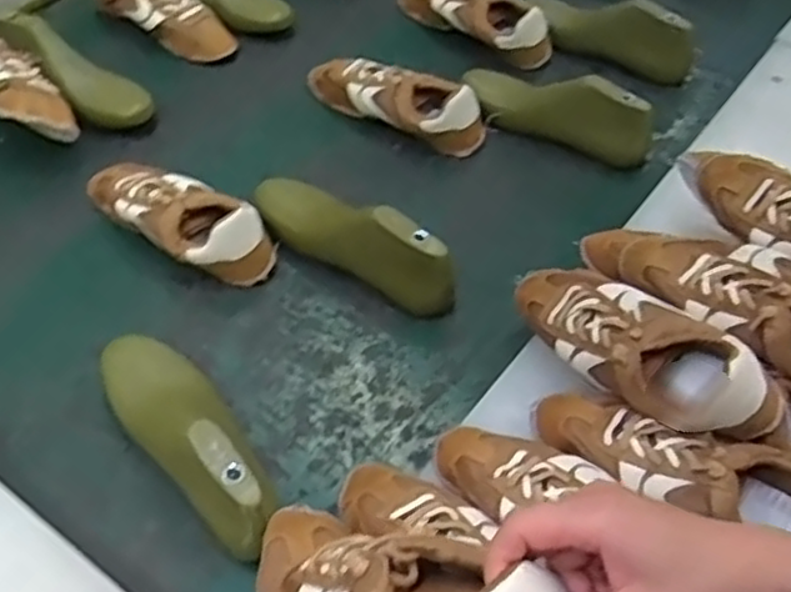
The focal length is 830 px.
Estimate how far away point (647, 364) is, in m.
0.630
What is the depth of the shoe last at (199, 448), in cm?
67.3
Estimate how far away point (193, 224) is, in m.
0.819
